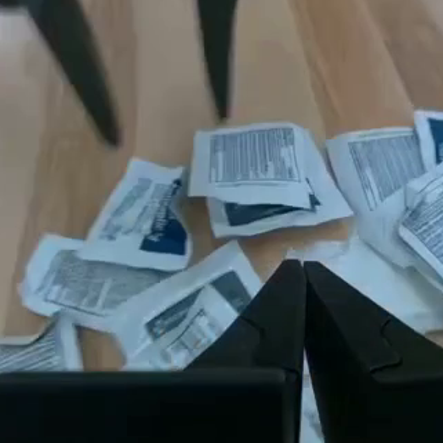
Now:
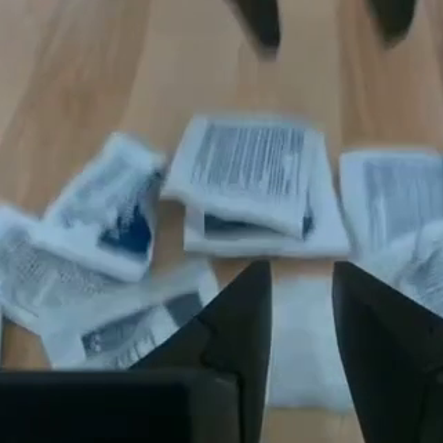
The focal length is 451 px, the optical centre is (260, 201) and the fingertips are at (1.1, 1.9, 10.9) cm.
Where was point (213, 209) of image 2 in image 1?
[232, 201]
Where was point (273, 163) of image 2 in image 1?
[274, 156]
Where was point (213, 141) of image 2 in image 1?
[219, 148]
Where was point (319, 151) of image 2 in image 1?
[308, 141]
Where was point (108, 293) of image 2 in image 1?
[160, 284]
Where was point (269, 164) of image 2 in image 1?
[271, 158]
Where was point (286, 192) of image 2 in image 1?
[290, 177]
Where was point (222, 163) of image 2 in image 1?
[232, 164]
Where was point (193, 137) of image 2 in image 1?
[202, 148]
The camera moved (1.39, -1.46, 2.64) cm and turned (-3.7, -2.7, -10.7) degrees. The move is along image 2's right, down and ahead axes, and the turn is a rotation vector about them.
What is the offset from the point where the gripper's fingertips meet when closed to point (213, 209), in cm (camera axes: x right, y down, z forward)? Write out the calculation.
Match in image 1: (232, 201)
Lens distortion: small
Without the rotation = (232, 201) rotated by (3.7, 2.7, 10.7) degrees = (256, 169)
Disparity in x = 256 - 213 = 43 px
Pixels from centre = 256 - 260 = -4 px
Depth = (focal length * move right - pixels from centre * move ahead) / disparity = (451 * 1.39 - (-4) * 2.64) / 43 = (626.89 - (-10.56)) / 43 = 637.45 / 43 = 14.8 cm
Right of the camera = (x - centre x) * depth / focal length = (213 - 260) * 14.8 / 451 = -1.5 cm
Down from the camera = (y - centre y) * depth / focal length = (209 - 201) * 14.8 / 451 = 0.3 cm
From the fingertips = (right, down, depth) - fingertips = (-1.5, 0.3, 14.8) - (1.1, 1.9, 10.9) = (-2.6, -1.6, 3.9) cm
Between the fingers? no
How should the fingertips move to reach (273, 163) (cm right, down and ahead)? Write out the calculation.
Match in image 1: (274, 156)
Lens distortion: small
Without the rotation = (274, 156) rotated by (3.7, 2.7, 10.7) degrees = (306, 132)
Disparity in x = 306 - 273 = 33 px
Pixels from centre = 306 - 260 = 46 px
Depth = (focal length * move right - pixels from centre * move ahead) / disparity = (451 * 1.39 - 46 * 2.64) / 33 = (626.89 - 121.44) / 33 = 505.45 / 33 = 15.3 cm
Right of the camera = (x - centre x) * depth / focal length = (273 - 260) * 15.3 / 451 = 0.4 cm
Down from the camera = (y - centre y) * depth / focal length = (163 - 201) * 15.3 / 451 = -1.3 cm
From the fingertips = (right, down, depth) - fingertips = (0.4, -1.3, 15.3) - (1.1, 1.9, 10.9) = (-0.7, -3.2, 4.4) cm
Between the fingers? no
